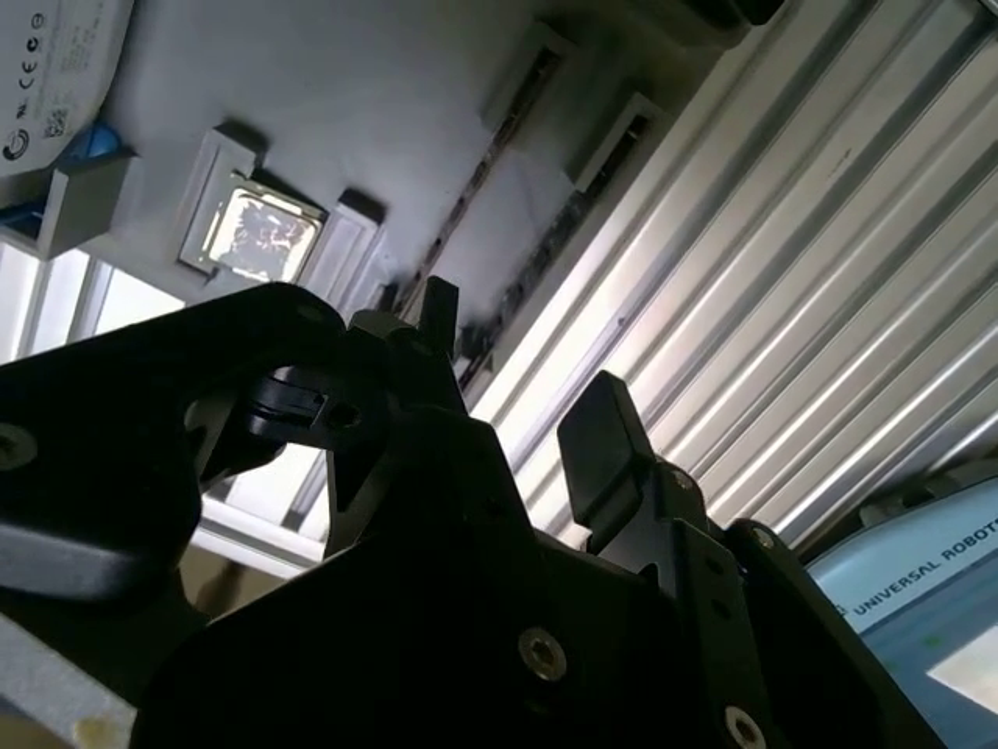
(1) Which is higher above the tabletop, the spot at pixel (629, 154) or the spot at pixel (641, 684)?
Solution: The spot at pixel (641, 684).
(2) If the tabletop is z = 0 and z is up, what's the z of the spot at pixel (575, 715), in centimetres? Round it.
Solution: 20 cm.
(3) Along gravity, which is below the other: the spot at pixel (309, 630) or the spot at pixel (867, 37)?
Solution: The spot at pixel (867, 37).
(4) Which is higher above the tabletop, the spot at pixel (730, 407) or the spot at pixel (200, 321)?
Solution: The spot at pixel (200, 321).
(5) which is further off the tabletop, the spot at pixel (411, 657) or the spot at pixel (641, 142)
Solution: The spot at pixel (411, 657).
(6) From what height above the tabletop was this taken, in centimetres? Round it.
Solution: 23 cm.
